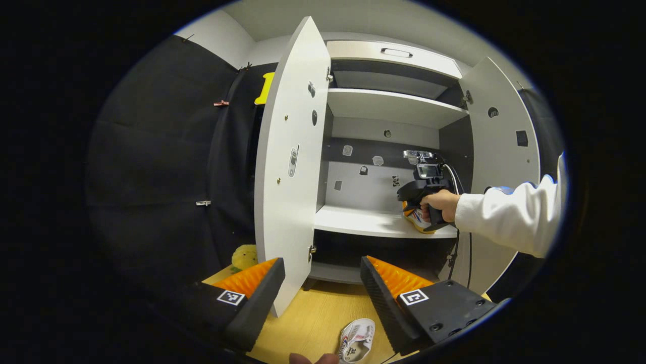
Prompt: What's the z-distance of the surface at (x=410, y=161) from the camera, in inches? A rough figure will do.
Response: The camera is 24 inches from the surface at (x=410, y=161).

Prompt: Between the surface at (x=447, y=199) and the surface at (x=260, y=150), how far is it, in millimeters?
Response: Best guess: 349 millimeters.

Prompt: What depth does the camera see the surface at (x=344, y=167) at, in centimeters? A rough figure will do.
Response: 66 centimeters from the camera.

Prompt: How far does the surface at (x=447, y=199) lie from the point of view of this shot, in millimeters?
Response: I'd estimate 258 millimeters.

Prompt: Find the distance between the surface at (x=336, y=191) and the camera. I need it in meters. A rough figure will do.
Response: 0.68 meters.

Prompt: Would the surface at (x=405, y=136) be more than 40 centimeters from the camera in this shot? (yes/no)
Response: Yes.

